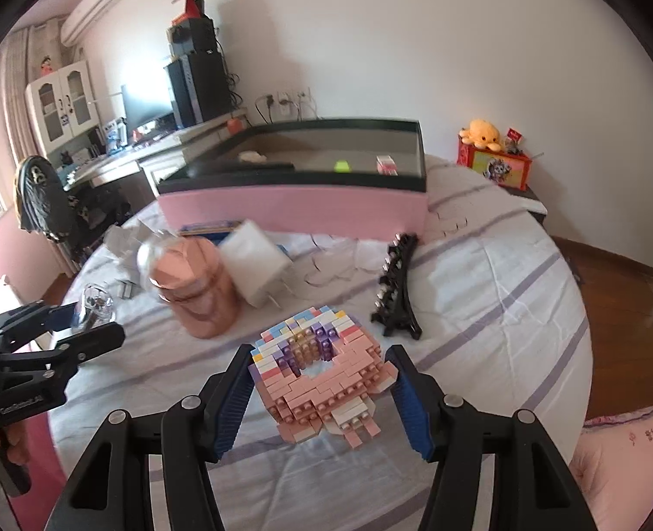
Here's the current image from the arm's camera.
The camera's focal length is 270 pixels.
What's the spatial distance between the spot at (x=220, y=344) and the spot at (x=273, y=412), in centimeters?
8.5
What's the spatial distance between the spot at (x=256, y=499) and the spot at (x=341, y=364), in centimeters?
7.7
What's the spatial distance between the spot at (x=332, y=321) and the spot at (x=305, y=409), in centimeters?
3.9
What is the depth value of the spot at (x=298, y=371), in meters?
0.107
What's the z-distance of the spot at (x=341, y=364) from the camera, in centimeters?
9.4
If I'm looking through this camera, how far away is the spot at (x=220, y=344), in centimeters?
15.4
